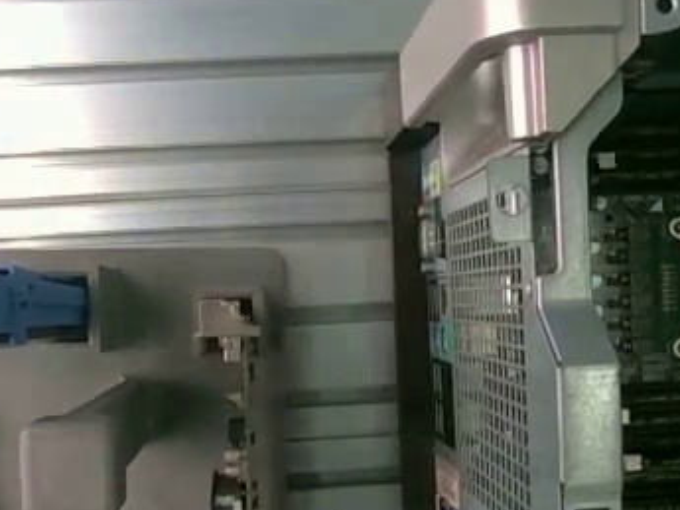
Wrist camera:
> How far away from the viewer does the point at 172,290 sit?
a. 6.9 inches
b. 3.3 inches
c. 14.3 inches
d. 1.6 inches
c.
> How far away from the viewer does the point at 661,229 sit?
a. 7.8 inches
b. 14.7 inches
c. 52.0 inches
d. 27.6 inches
b.
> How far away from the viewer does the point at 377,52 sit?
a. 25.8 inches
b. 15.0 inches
b.
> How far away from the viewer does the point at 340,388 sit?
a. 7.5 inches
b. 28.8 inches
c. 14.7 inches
c.
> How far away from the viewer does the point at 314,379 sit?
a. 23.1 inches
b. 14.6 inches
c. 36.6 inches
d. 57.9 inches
b.
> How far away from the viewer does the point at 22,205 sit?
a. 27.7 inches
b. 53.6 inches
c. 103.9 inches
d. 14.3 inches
d.
